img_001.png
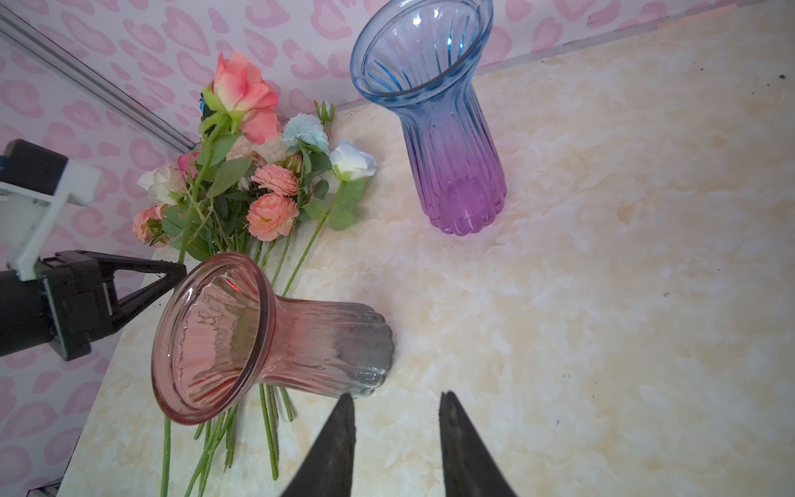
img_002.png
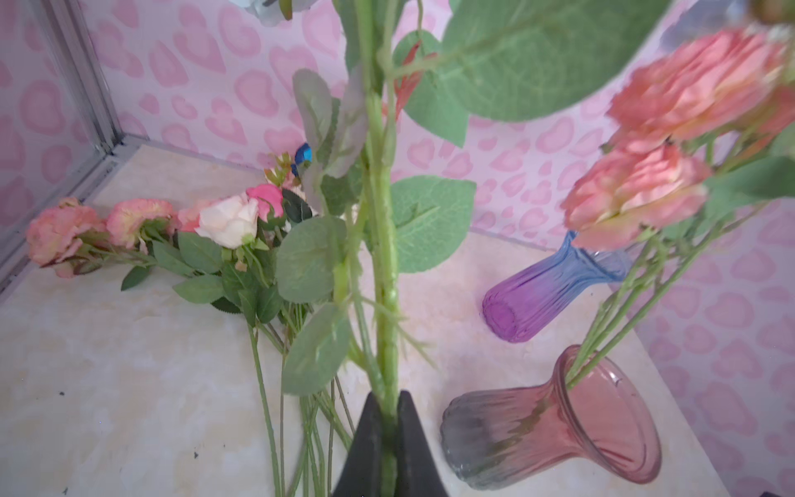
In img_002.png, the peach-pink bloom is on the left.
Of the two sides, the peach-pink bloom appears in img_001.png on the left.
